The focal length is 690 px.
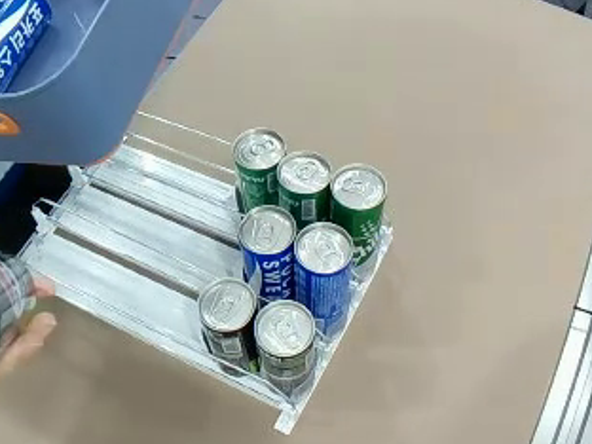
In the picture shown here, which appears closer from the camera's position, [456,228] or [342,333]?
[342,333]

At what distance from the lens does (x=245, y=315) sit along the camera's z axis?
57.5cm

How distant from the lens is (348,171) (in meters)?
0.637

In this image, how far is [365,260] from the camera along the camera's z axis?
70.2 cm

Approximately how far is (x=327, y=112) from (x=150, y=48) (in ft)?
1.179

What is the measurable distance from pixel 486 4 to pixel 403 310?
538 millimetres

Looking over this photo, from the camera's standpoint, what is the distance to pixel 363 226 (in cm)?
63.6

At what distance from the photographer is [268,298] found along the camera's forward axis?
662 millimetres

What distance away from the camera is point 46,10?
60.5 cm

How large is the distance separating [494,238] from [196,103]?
16.19 inches

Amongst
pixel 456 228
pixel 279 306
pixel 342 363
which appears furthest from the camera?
pixel 456 228

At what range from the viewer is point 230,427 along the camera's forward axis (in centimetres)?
64.5

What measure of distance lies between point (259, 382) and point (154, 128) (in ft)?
1.233

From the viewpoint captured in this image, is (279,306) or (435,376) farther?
(435,376)

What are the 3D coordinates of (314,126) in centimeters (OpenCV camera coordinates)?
(2.4, -12.0, 85.2)

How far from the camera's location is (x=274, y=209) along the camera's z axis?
0.615m

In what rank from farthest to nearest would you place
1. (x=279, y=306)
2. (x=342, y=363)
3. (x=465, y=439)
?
1. (x=342, y=363)
2. (x=465, y=439)
3. (x=279, y=306)

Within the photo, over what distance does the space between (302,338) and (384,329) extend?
0.537 feet

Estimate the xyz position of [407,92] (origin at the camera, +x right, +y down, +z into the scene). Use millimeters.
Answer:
(148, -171, 885)

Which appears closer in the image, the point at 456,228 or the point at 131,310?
the point at 131,310

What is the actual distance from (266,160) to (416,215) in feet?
0.713

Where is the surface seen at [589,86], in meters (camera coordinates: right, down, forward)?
(0.418, -0.196, 0.899)

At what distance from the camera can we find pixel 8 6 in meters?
0.574
